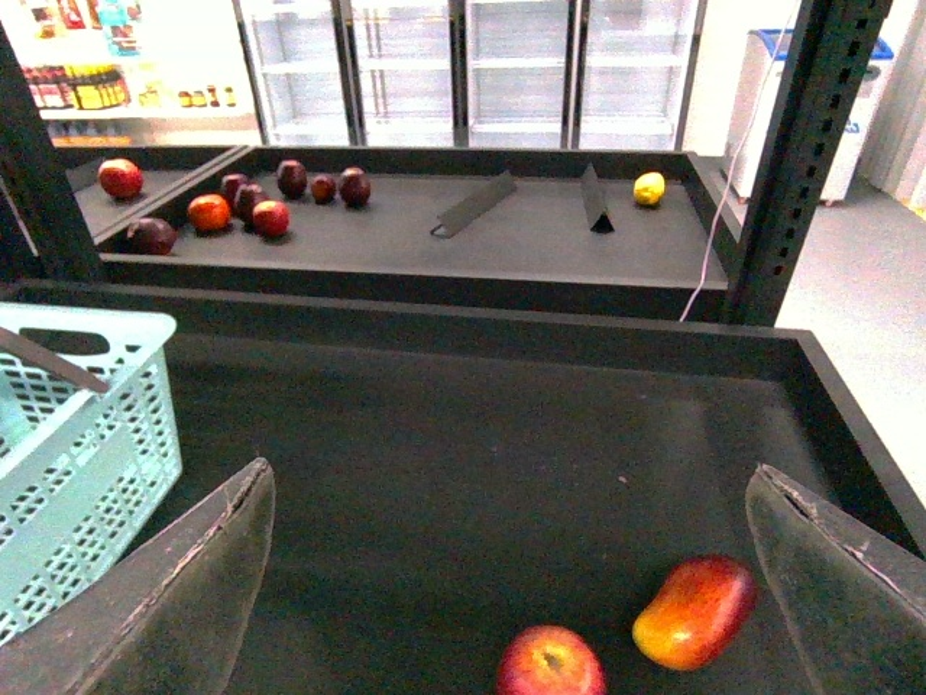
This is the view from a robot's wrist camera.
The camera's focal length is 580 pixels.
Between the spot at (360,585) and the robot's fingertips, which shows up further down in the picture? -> the spot at (360,585)
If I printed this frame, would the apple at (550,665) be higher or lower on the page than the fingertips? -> lower
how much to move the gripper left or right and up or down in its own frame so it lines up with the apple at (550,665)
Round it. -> right by 5 cm; down by 32 cm
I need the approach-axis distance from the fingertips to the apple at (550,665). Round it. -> 17 cm
